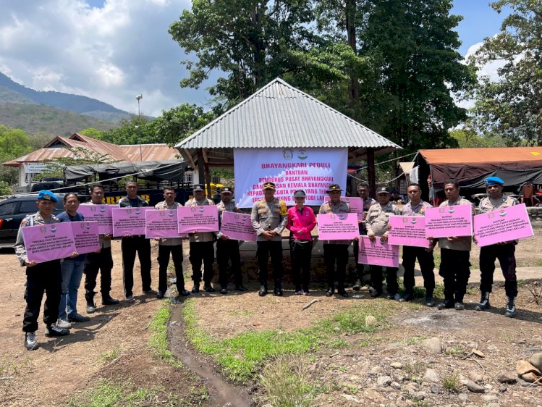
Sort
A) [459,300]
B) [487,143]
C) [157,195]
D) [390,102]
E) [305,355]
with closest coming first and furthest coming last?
[305,355] → [459,300] → [157,195] → [390,102] → [487,143]

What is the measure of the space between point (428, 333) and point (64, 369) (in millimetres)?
4223

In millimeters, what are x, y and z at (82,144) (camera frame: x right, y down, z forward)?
(-15724, -4911, 31891)

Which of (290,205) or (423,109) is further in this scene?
(423,109)

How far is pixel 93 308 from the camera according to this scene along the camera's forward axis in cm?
620

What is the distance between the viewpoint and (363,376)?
3724mm

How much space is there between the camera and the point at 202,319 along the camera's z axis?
217 inches

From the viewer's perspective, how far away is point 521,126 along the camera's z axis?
2317 cm

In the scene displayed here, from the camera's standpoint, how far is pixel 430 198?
1863cm

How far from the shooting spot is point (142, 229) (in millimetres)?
6615

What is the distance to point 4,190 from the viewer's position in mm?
25545

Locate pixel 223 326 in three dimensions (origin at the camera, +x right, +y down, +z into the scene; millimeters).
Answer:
(-651, 1673, 5226)

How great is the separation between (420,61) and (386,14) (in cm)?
318

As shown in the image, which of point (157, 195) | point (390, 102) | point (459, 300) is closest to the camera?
point (459, 300)

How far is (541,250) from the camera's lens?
10.6 metres

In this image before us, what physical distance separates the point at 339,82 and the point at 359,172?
809 cm

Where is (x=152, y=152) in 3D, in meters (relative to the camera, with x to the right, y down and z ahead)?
(-11.74, -5.05, 37.89)

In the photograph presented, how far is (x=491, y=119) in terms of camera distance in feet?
76.0

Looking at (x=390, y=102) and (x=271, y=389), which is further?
(x=390, y=102)

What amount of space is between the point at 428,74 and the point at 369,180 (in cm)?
1554

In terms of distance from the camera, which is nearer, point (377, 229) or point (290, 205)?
point (377, 229)

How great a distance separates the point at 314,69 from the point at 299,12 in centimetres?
545

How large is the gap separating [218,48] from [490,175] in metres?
15.0
